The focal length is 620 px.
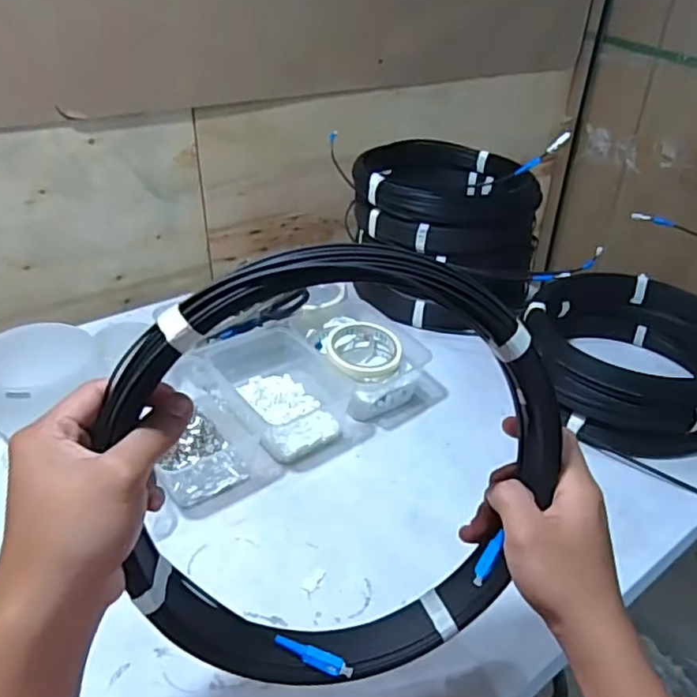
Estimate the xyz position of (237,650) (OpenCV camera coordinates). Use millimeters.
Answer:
(-68, 188, 377)

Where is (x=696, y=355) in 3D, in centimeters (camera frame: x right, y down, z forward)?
(47.2, 1.0, 80.7)

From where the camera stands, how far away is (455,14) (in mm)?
1206

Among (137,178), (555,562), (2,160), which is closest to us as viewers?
(555,562)

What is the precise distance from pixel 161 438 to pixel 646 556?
498 millimetres

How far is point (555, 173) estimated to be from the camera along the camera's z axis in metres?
1.607

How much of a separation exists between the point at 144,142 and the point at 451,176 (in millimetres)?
485

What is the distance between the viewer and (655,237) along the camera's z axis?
1.449 metres

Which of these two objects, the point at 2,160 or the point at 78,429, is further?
the point at 2,160

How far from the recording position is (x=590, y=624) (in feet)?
1.112

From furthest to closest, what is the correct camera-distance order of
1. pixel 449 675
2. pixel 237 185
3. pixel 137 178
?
pixel 237 185, pixel 137 178, pixel 449 675

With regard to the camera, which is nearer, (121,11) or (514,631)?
(514,631)

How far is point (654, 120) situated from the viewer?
1346 mm

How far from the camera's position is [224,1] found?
3.112 feet

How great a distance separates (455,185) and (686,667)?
1091 millimetres

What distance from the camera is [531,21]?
1316 millimetres

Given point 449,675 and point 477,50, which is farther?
point 477,50

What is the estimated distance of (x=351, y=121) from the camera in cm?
118.5

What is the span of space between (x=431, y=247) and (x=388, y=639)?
1.897 ft

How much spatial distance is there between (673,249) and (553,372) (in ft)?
2.979

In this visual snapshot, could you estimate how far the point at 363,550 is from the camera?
596 millimetres

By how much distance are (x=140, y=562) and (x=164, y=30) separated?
0.824 meters

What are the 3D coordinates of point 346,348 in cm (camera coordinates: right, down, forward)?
(0.0, 0.1, 80.0)
